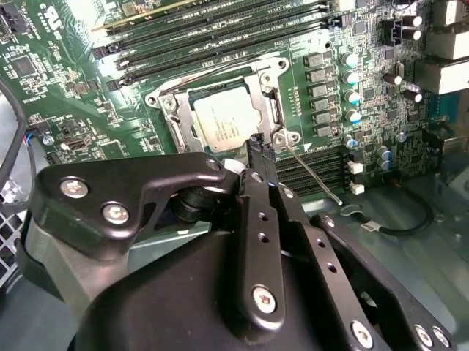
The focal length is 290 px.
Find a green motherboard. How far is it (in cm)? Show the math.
Position in the image: (114, 78)
Opposite edges: (17, 97), (430, 97)
Size in pixels = 430 - 17 = 413 px
Physical size ~ 29.8 cm
Distance = focal length * physical size / size in pixels = 290 * 29.8 / 413 = 20.9 cm
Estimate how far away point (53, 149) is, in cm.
22.3
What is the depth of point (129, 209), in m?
0.074
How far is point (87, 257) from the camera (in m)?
0.068
